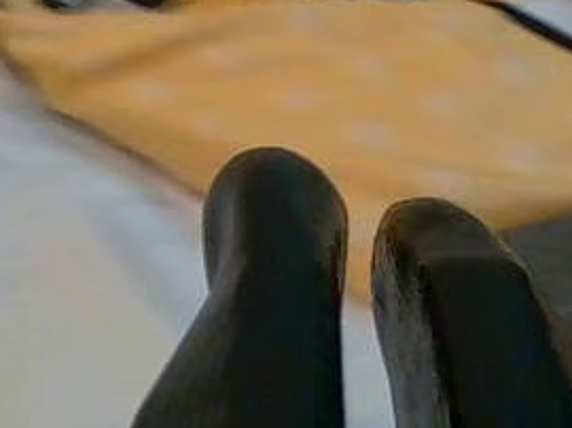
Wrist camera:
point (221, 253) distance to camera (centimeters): 8.9
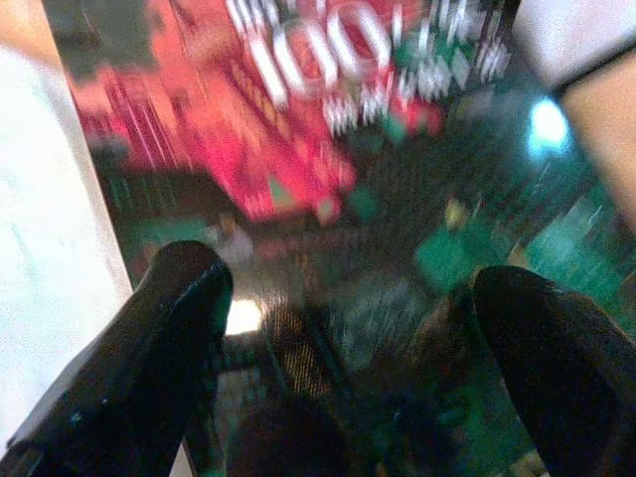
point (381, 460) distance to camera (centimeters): 9.2
